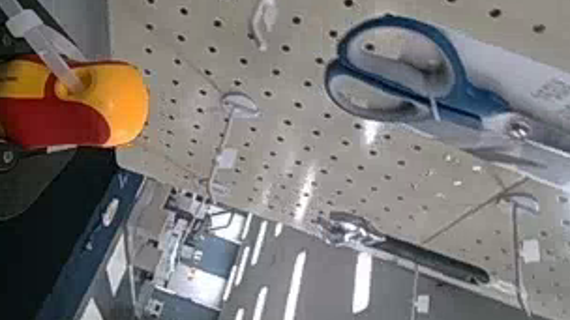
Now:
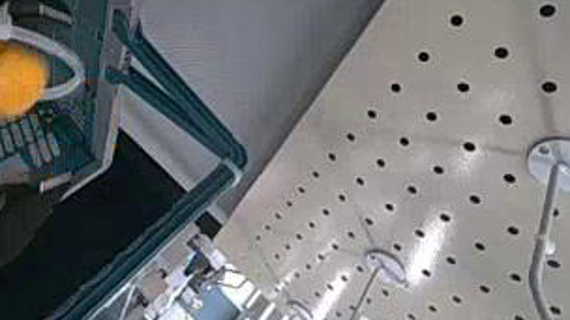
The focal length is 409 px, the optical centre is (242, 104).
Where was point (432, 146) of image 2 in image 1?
out of view
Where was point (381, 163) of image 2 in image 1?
[184, 12]
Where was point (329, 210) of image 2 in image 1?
[176, 79]
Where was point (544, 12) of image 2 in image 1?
out of view
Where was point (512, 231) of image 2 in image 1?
[296, 21]
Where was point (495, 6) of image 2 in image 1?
out of view
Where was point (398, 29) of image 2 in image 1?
out of view
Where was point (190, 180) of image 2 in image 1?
hidden
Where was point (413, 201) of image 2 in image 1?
[223, 34]
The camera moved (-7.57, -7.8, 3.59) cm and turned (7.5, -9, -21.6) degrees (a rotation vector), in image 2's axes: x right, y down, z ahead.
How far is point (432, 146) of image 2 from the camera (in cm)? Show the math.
Same point in image 1: out of view, so can't triangulate
Depth by eye ≈ 26.9 cm
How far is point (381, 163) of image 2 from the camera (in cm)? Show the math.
Same point in image 1: (184, 12)
Lens distortion: small
Corrected for the turn = (184, 12) rotated by (-7.5, 9, 21.6) degrees = (275, 64)
Shift in x = 275 - 381 = -106 px
Pixels from centre = 275 - 242 = 33 px
Depth = (focal length · move right - pixels from centre · move ahead) / shift = (409 · (-7.57) - 33 · 3.59) / (-106) = (-3096.13 - 118.47) / (-106) = -3214.6 / (-106) = 30.3 cm
